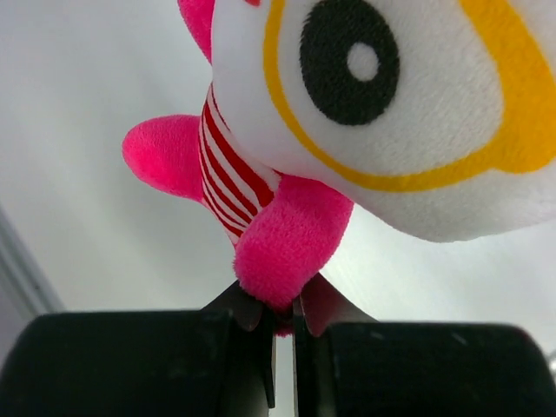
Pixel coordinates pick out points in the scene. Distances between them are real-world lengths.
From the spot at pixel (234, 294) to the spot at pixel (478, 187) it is 6.1 cm.
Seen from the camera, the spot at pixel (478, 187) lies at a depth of 6.3 cm.
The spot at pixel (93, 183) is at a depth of 37.9 cm.
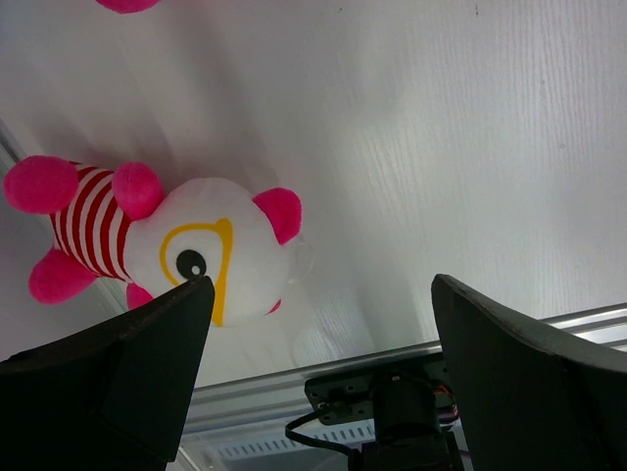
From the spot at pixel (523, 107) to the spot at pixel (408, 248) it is 13.5 cm.
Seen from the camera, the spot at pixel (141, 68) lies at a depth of 26.5 cm.
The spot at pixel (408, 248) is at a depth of 32.6 cm.
